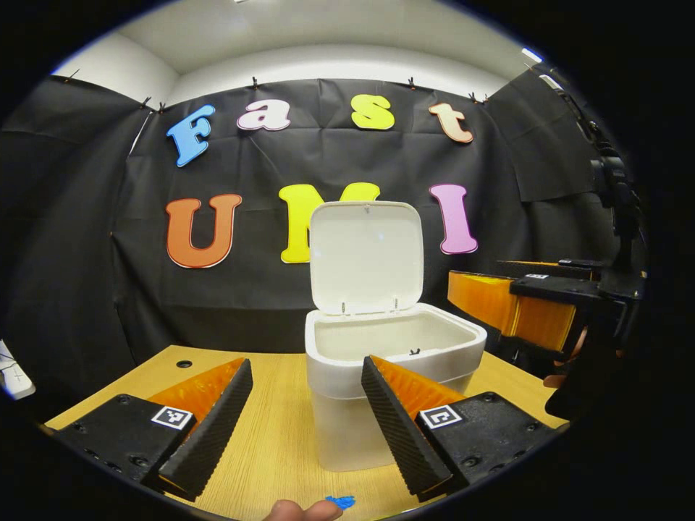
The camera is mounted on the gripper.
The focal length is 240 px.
| nearer the camera, point (286, 312) or the pale wooden table located at (279, 434) | The pale wooden table located at (279, 434) |
| point (289, 375)-point (266, 95) closer to camera | Point (289, 375) |
| point (341, 137) vs point (344, 382) closest | Point (344, 382) |
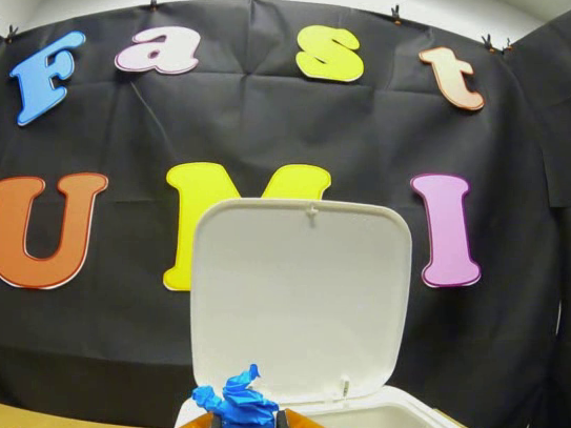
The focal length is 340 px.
| nearer the camera, the lid located at (299, 298) or the blue crumpled paper located at (240, 422) | The blue crumpled paper |
| point (296, 160)-point (308, 411) closer to camera | Point (308, 411) |
